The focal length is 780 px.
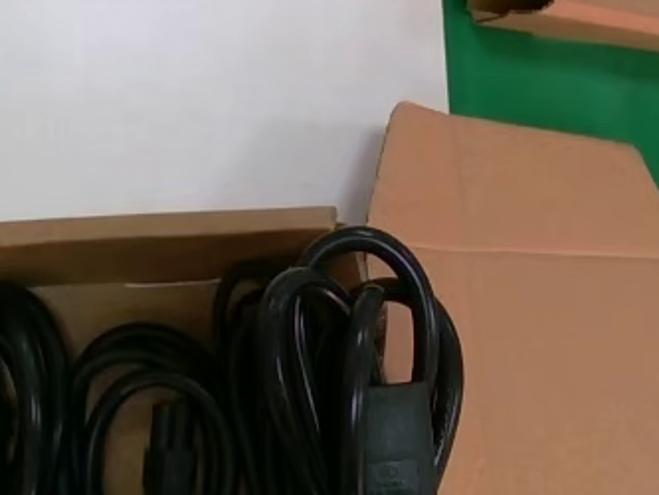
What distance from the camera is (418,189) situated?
0.804 feet

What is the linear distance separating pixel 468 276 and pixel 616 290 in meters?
0.076

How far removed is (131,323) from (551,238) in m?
0.147

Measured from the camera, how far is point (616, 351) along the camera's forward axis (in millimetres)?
281

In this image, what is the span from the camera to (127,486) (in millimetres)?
238

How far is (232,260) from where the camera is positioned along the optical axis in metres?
0.238

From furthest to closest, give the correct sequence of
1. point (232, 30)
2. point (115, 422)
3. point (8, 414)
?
point (232, 30) > point (115, 422) > point (8, 414)

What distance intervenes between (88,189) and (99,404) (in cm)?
7.3

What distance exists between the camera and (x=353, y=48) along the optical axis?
0.968ft

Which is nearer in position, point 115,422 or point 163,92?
point 115,422

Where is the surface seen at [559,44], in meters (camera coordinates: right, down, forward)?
(0.096, -0.085, 0.329)

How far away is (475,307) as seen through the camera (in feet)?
0.808

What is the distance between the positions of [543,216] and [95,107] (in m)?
0.160

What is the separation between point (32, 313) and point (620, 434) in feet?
0.662

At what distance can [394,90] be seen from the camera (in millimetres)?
296

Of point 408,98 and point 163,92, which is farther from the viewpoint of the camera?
point 408,98

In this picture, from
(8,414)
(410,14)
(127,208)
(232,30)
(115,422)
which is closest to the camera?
(8,414)

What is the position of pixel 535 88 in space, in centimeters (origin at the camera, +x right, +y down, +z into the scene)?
(8.4, -6.5, 32.0)

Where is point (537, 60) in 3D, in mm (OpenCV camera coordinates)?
(86, -77, 323)

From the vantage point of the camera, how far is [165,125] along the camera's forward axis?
27.0 centimetres

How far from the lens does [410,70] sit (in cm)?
29.9

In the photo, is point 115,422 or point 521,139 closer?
point 115,422

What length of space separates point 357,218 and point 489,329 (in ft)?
0.210
